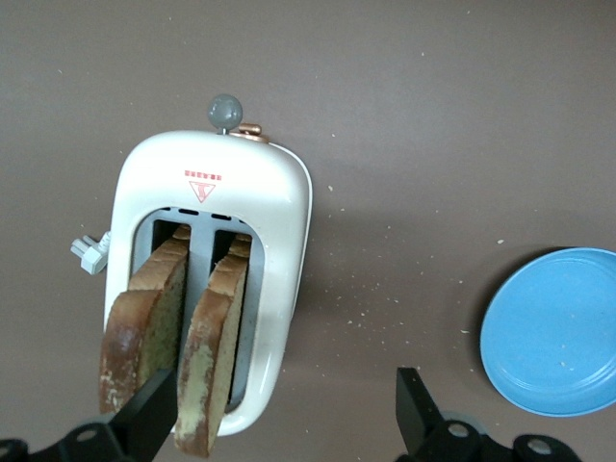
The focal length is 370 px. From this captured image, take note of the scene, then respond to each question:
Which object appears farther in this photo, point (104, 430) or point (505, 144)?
point (505, 144)

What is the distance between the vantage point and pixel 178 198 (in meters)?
0.239

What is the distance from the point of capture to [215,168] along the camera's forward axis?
23.5cm

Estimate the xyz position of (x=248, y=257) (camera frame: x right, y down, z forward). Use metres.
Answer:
(-0.045, 0.016, 0.267)

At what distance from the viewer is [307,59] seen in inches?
14.74

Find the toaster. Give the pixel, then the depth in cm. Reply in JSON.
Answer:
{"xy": [280, 213], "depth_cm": 24.3}

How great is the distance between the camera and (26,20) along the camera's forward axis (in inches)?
14.52

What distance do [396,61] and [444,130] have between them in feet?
0.282

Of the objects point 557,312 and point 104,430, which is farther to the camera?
point 557,312

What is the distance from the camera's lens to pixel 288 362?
17.25 inches

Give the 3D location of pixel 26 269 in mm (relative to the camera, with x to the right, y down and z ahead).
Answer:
(-323, 40, 419)

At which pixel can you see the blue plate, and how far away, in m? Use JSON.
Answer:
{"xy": [553, 333], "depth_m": 0.421}

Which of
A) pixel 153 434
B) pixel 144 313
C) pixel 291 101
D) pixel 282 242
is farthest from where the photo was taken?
pixel 291 101

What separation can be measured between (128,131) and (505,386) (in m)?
0.503

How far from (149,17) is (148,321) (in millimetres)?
323

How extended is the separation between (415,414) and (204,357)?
0.112 metres

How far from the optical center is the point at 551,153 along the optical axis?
0.390 meters

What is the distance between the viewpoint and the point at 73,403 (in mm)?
451

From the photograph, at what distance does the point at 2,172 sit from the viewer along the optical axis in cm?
39.8
